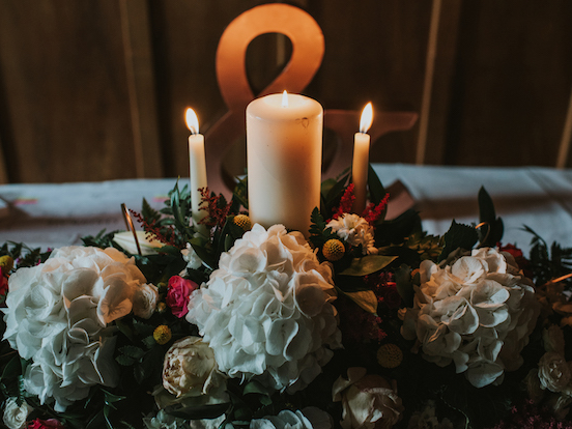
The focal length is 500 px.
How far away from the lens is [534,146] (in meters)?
2.11

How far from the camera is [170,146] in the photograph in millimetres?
2078

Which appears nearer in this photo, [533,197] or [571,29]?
[533,197]

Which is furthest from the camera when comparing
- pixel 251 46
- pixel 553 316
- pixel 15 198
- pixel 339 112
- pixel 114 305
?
pixel 251 46

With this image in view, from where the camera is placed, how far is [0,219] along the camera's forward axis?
111 centimetres

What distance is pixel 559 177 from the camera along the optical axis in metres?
1.34

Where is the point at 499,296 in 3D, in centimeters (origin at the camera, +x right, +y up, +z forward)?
(21, -8, 48)

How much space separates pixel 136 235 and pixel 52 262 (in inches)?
4.1

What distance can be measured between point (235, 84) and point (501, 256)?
67 cm

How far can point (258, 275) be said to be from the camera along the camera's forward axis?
448mm

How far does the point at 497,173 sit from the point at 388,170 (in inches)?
11.8

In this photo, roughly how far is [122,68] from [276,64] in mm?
596

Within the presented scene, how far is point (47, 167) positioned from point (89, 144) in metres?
0.23

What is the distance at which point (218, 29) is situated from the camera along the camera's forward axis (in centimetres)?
186

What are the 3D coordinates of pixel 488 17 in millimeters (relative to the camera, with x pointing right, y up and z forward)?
(746, 728, 1846)

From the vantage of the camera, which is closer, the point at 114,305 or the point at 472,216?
the point at 114,305

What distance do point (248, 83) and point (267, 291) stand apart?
2.27ft

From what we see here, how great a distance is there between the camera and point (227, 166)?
2.08 m

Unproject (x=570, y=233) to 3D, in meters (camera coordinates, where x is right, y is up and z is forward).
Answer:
(0.60, -0.04, 1.06)

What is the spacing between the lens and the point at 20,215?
1.14 metres

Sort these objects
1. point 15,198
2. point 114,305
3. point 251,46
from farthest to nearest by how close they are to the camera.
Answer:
1. point 251,46
2. point 15,198
3. point 114,305

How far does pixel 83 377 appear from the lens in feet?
1.56

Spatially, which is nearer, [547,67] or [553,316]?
[553,316]
